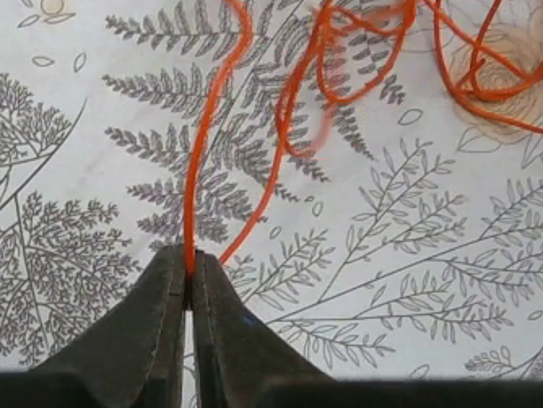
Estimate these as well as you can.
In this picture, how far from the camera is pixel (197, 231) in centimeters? 21.6
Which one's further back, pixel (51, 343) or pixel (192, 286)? pixel (51, 343)
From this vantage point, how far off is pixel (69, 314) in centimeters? 20.8
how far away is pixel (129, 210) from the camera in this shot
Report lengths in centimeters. 21.1
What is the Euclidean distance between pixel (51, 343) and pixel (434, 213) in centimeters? 14.0
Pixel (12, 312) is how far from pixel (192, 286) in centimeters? 11.5
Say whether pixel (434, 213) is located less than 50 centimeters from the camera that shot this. yes
